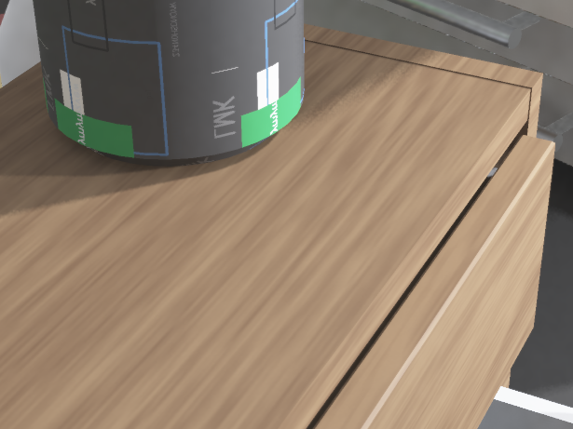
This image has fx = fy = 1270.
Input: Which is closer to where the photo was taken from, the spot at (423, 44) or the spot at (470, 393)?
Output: The closer one is the spot at (470, 393).
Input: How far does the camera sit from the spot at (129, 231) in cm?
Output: 35.7cm.
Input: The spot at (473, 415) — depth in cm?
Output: Close to 41.3cm.
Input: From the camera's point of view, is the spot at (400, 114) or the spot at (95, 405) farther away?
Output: The spot at (400, 114) lies farther out.
